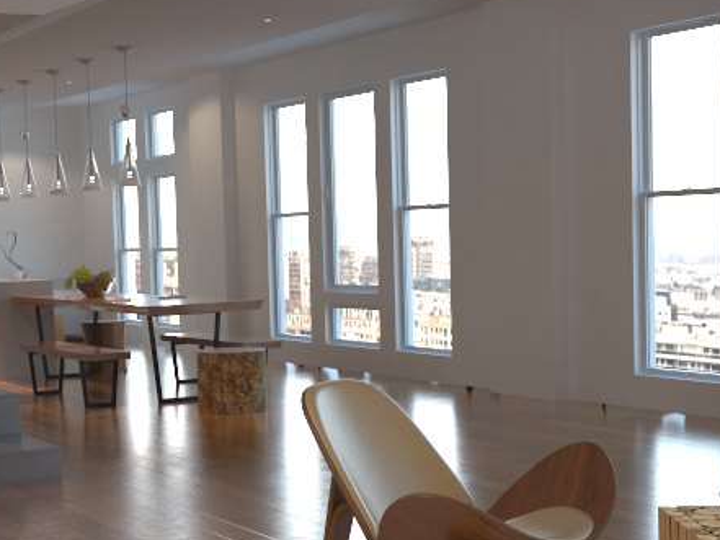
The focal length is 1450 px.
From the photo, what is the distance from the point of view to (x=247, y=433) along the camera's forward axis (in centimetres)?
844

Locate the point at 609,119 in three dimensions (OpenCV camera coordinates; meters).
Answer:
(1.56, -0.94, 9.37)

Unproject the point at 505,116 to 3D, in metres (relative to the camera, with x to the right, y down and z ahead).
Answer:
(0.98, -1.04, 10.05)

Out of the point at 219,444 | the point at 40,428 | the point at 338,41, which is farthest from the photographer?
the point at 338,41

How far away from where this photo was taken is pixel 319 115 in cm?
1237

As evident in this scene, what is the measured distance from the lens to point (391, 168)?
1148cm

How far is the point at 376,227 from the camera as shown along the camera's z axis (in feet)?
38.8

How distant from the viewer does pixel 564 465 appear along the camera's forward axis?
420cm

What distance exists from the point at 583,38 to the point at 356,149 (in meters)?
2.92

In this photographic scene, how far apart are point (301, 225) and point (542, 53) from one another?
3.72 m

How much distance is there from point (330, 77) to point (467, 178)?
2083 millimetres

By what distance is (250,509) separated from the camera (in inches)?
239

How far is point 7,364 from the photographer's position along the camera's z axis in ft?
39.7

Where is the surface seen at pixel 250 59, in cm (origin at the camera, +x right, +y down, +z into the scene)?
(-97, -186, 1288)

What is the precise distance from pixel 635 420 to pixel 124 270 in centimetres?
876

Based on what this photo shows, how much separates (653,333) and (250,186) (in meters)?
5.24

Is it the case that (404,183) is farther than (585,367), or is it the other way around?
(404,183)

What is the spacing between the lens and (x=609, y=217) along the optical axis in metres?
9.40

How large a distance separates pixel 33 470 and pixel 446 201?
16.3 feet

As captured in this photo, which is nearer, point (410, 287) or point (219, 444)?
point (219, 444)

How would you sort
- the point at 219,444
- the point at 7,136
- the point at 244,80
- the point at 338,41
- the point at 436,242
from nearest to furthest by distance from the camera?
the point at 219,444 < the point at 436,242 < the point at 338,41 < the point at 244,80 < the point at 7,136

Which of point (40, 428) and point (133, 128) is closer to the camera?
point (40, 428)

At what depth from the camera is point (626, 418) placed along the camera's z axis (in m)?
8.75
